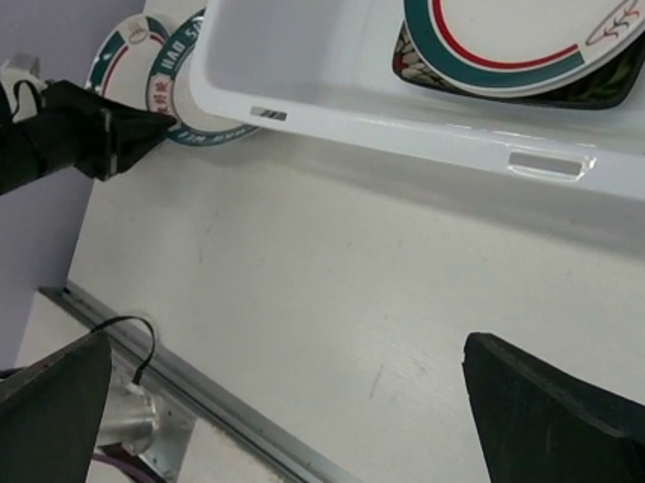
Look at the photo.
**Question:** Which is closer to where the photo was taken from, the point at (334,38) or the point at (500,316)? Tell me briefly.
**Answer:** The point at (500,316) is closest.

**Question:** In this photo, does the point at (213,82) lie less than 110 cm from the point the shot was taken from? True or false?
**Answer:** true

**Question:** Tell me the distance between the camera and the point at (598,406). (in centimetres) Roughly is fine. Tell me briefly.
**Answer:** The point at (598,406) sits about 10 cm away.

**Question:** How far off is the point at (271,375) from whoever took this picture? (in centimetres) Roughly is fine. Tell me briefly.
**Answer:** It's 59 cm away.

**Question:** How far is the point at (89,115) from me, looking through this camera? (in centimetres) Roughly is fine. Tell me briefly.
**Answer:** Depth: 57 cm.

